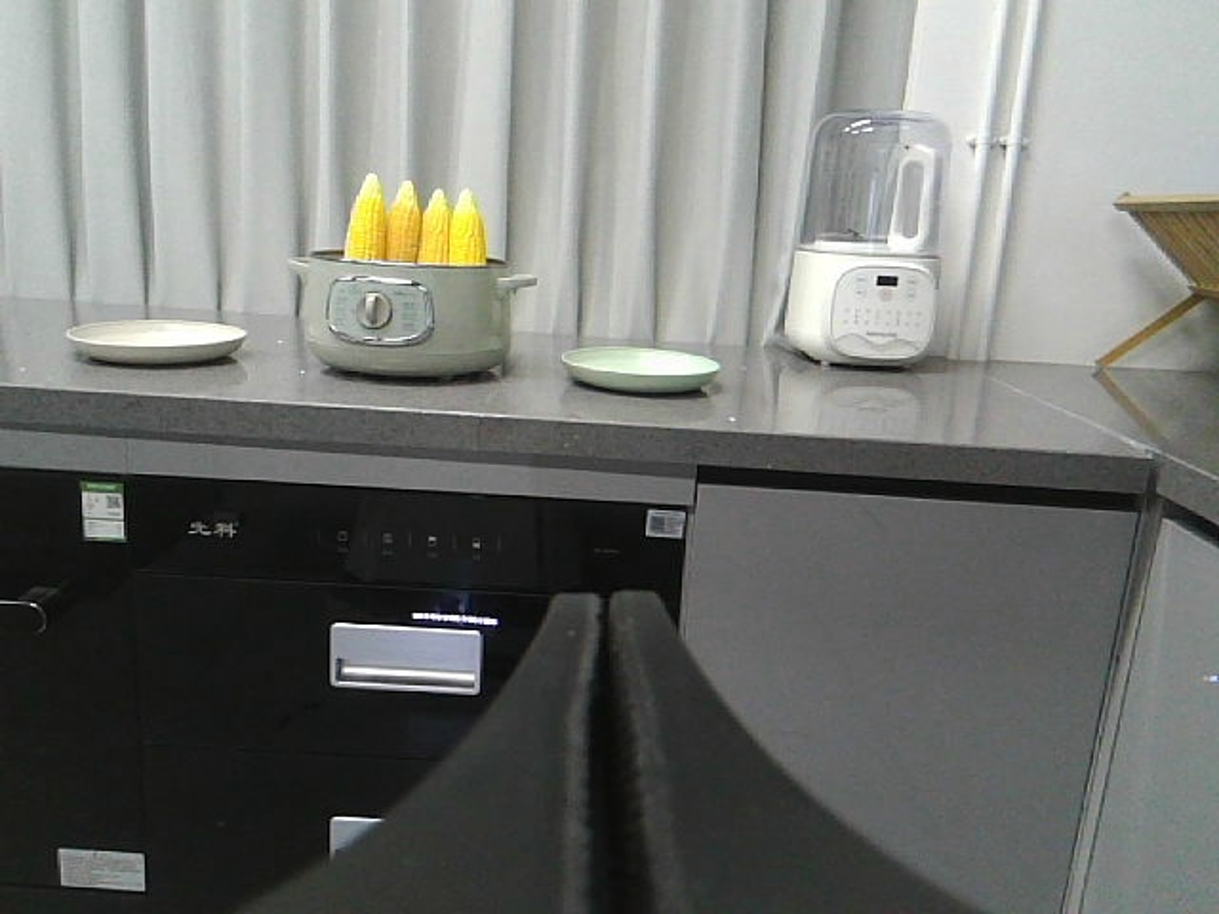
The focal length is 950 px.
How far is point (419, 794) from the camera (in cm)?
7.4
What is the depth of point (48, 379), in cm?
99.5
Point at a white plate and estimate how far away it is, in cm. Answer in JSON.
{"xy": [111, 341], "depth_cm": 116.0}
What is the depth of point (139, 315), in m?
1.49
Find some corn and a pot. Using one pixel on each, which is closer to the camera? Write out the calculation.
Corn: pixel (366, 227), depth ~ 116.8 cm
Pot: pixel (378, 315), depth ~ 103.9 cm
Depths: 103.9 < 116.8
Closer to the camera: pot
